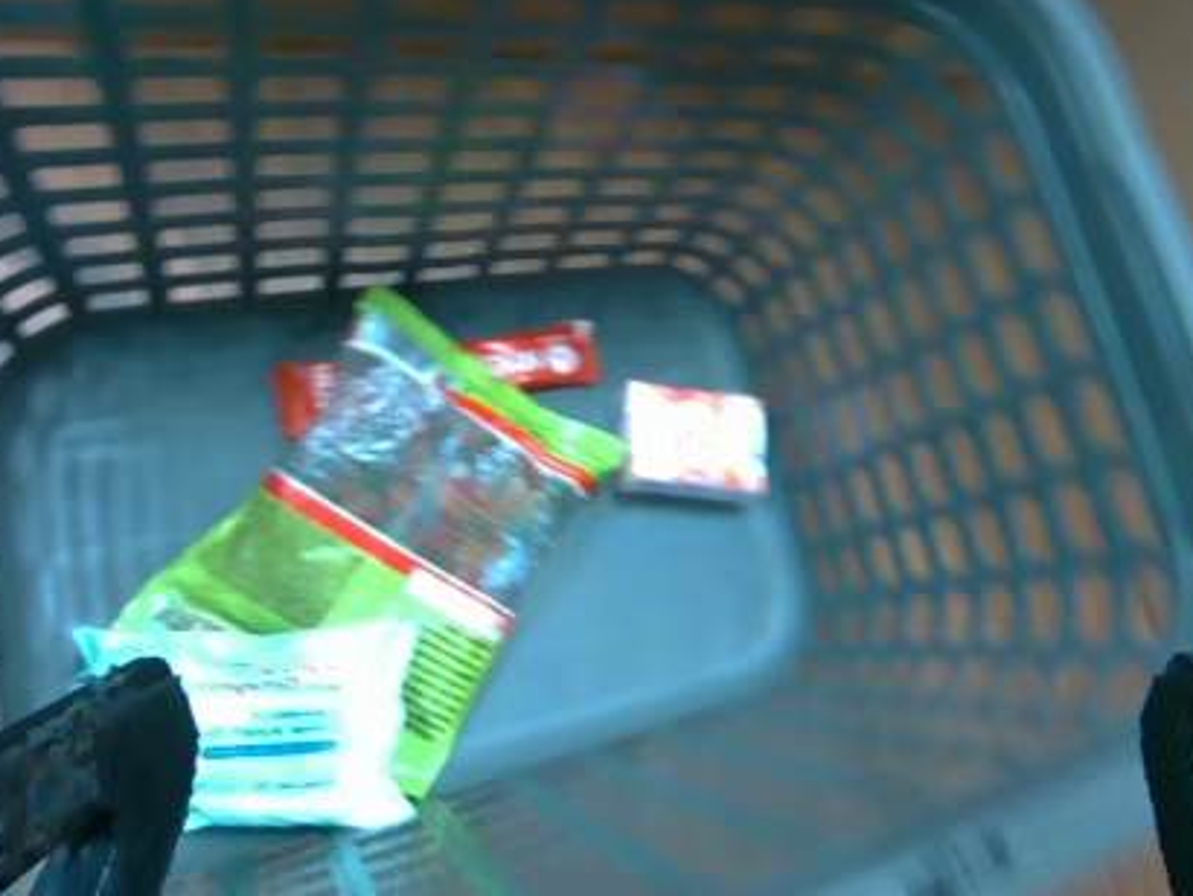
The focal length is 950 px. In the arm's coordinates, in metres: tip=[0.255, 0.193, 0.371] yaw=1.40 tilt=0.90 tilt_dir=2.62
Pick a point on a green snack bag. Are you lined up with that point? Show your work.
Green snack bag: at (408, 507)
Spot straight below the gripper: (353, 730)
Error right in the image ≈ 0.012 m
Error up in the image ≈ 0.090 m
Image right, in the arm's axes = (cos(yaw), sin(yaw)) = (cos(1.40), sin(1.40)) = (0.170, 0.985)
Image up, in the arm's axes = (-sin(yaw), cos(yaw)) = (-0.985, 0.170)
Move = error right × image right + error up × image up = 0.012 × (0.170, 0.985) + 0.090 × (-0.985, 0.170) = (-0.087, 0.027) m
Target = tip + move = (0.255, 0.193) + (-0.087, 0.027) = (0.168, 0.220) m
Length of the move = √((-0.087)² + 0.027²) = 0.091 m
Lined up (within 0.02 m)? 0.091 ≥ 0.02, so no
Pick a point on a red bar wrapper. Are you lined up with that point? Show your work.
Red bar wrapper: at (545, 359)
Spot straight below the gripper: (353, 730)
Error right in the image ≈ 0.075 m
Error up in the image ≈ 0.179 m
Image right, in the arm's axes = (cos(yaw), sin(yaw)) = (cos(1.40), sin(1.40)) = (0.170, 0.985)
Image up, in the arm's axes = (-sin(yaw), cos(yaw)) = (-0.985, 0.170)
Move = error right × image right + error up × image up = 0.075 × (0.170, 0.985) + 0.179 × (-0.985, 0.170) = (-0.164, 0.104) m
Target = tip + move = (0.255, 0.193) + (-0.164, 0.104) = (0.091, 0.297) m
Length of the move = √((-0.164)² + 0.104²) = 0.194 m
Lined up (within 0.02 m)? 0.194 ≥ 0.02, so no
